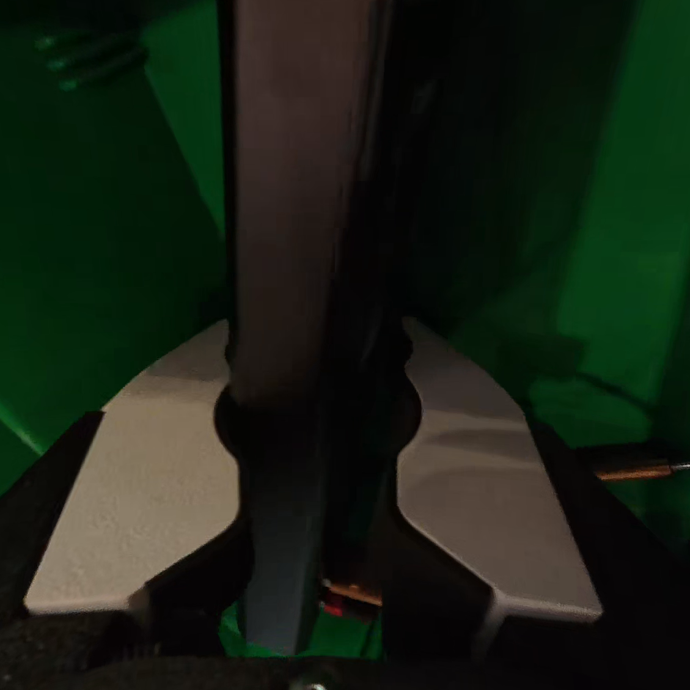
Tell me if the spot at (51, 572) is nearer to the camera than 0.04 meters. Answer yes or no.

no

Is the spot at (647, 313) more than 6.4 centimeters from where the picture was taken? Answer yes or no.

yes

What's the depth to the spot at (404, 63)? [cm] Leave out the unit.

6.3

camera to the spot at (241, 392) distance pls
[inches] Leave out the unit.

3.3

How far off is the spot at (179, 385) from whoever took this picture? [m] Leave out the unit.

0.098

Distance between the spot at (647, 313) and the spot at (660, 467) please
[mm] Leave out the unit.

48

